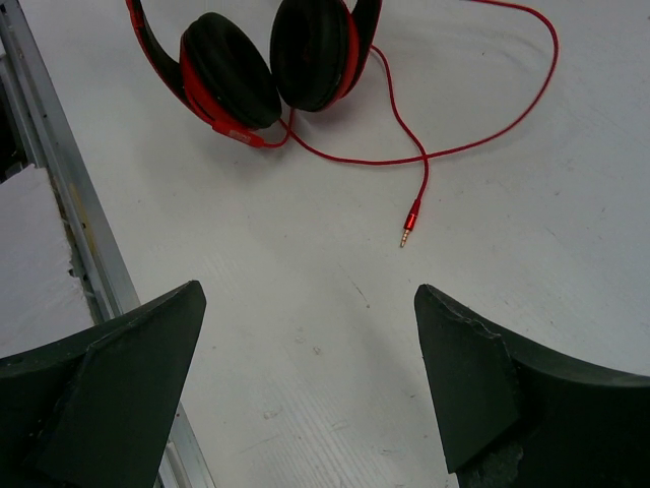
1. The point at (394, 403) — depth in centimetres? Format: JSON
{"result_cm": 25.8}
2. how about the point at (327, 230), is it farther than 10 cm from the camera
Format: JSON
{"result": true}
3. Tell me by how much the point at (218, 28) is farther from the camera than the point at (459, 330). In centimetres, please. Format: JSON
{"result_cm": 17.3}
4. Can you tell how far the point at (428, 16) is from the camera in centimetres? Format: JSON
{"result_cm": 38.0}
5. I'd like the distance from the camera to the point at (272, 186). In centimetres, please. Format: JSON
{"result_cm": 34.8}
